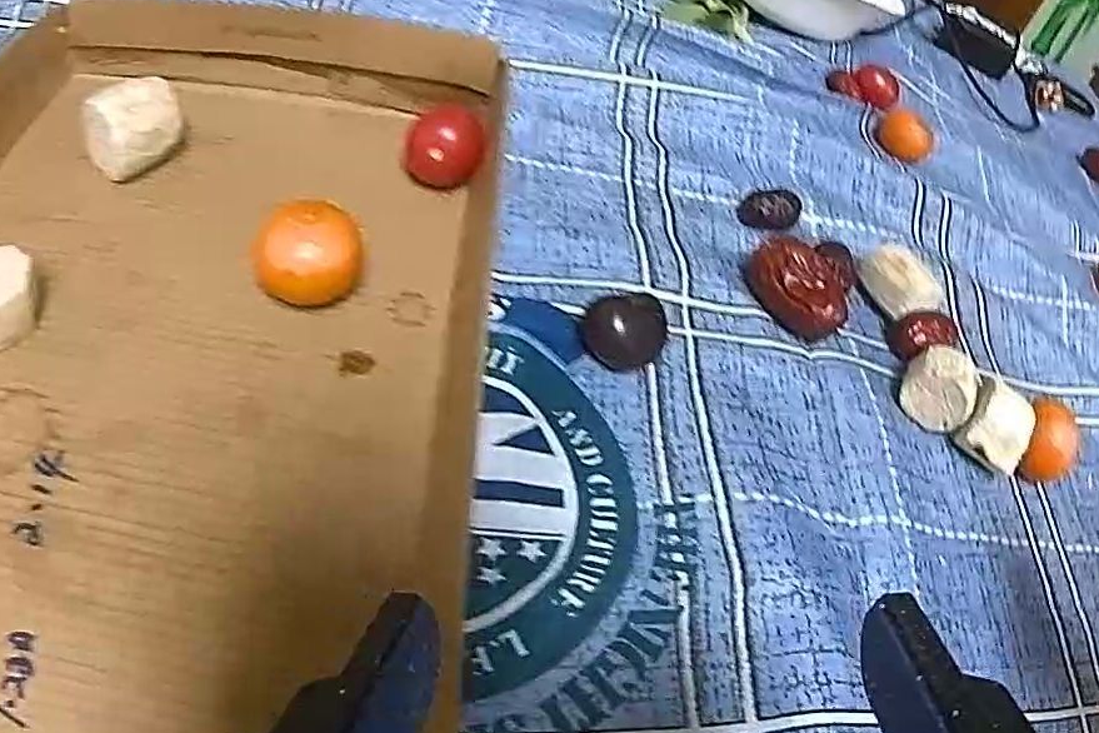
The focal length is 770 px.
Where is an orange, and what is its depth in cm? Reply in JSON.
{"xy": [304, 250], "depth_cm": 20.3}
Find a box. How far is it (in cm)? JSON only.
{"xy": [81, 551], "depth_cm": 15.0}
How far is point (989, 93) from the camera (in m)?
0.573
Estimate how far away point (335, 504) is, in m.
0.187
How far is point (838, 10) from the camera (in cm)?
45.0
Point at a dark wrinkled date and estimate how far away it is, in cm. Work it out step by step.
Location: (790, 279)
Edge pixels: (758, 248), (838, 328)
Size in the image = √((838 − 758)² + (328 − 248)²) = 113 px
Real size ≈ 4.3 cm
Depth = focal length × real size / size in the image = 770 × 4.3 / 113 = 29.3 cm
